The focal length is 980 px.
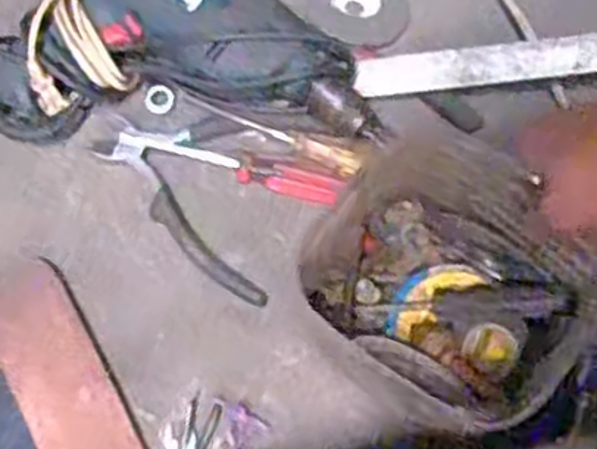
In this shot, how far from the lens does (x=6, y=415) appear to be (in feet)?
2.219

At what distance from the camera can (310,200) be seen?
70.4 centimetres

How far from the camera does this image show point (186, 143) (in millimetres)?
720

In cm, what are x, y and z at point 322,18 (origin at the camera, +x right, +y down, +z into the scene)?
(1.9, -15.7, 74.5)

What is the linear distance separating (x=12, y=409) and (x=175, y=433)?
0.114m

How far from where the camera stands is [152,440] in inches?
26.58

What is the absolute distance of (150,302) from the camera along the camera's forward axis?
0.698 m

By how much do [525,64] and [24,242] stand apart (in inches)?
15.00

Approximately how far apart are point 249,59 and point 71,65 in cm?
13.0

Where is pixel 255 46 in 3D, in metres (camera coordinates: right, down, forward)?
(-0.030, -0.124, 0.681)

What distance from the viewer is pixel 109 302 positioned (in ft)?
2.291

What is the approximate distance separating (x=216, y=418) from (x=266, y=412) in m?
0.035

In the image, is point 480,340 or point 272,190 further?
point 272,190

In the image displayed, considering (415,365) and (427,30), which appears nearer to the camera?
(415,365)

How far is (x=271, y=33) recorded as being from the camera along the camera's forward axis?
0.685 metres

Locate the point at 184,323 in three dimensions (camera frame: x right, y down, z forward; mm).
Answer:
(-81, 70, 695)

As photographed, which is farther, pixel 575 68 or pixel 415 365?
pixel 575 68

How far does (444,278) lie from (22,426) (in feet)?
1.005

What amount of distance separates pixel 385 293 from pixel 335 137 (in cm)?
12.0

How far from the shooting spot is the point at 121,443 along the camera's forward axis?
0.673 meters

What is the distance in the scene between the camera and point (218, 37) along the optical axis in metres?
0.681
